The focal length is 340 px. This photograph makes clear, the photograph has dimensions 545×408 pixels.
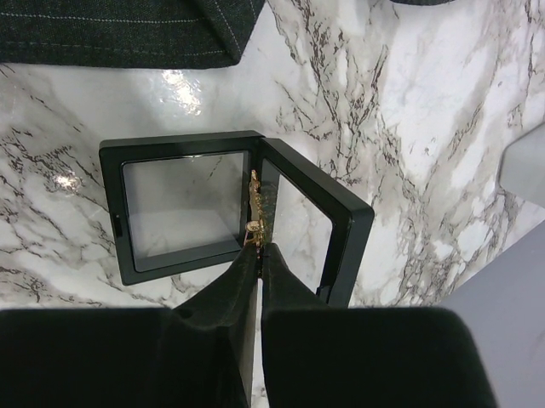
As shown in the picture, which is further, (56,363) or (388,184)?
(388,184)

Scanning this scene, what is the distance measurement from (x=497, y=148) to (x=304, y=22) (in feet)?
0.685

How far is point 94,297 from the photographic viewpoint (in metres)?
0.165

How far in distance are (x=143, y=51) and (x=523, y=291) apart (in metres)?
0.464

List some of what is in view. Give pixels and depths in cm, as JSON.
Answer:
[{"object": "tiny gold brooch", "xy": [255, 217], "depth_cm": 15.3}, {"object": "open black display case", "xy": [115, 212], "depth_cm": 13.8}]

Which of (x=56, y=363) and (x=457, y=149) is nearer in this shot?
(x=56, y=363)

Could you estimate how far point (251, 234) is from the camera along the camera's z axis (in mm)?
148

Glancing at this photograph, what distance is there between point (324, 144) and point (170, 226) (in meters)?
0.092

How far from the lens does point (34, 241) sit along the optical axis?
138 millimetres

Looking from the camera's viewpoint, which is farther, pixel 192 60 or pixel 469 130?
pixel 469 130

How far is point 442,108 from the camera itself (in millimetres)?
213

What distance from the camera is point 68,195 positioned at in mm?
135

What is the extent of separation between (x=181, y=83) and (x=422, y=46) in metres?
0.133

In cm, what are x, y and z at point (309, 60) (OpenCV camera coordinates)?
(1.6, -6.8, 15.5)

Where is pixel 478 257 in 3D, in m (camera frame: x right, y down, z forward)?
(0.217, 0.056, 0.354)

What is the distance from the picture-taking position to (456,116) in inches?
8.79

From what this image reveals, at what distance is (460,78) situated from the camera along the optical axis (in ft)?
0.679

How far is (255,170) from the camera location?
162 mm
